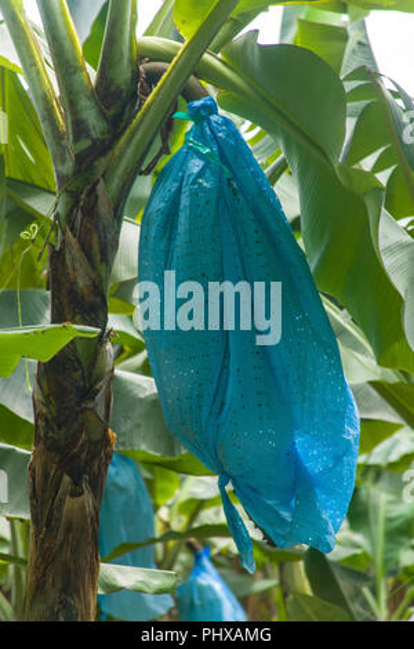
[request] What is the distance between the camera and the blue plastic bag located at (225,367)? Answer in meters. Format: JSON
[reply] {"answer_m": 2.55}
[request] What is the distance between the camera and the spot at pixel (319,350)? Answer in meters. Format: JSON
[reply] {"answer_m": 2.58}
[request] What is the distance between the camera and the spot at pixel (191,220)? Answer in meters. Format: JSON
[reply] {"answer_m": 2.58}
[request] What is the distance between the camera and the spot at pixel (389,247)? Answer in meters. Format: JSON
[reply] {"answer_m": 2.70}
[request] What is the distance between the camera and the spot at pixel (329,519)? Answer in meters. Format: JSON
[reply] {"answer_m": 2.51}
